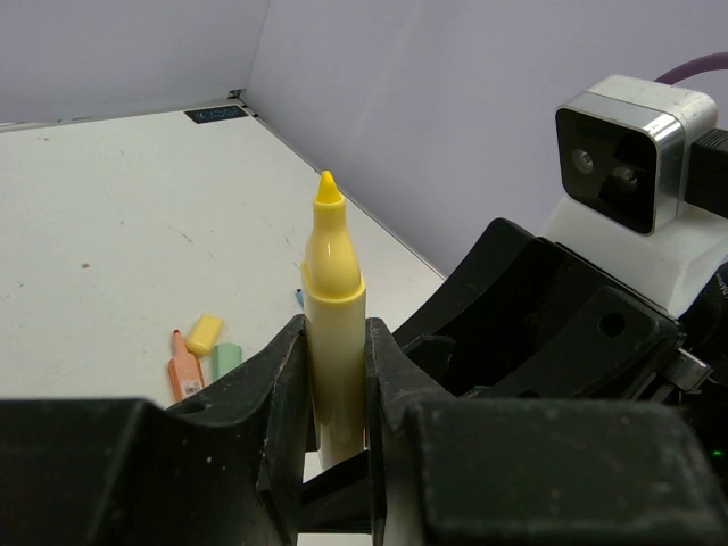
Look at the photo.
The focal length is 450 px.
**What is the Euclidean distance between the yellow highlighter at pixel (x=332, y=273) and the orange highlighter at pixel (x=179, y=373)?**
About 33.9 centimeters apart.

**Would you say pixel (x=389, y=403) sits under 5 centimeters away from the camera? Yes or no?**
no

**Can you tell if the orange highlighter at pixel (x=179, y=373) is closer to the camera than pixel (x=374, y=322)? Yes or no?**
no

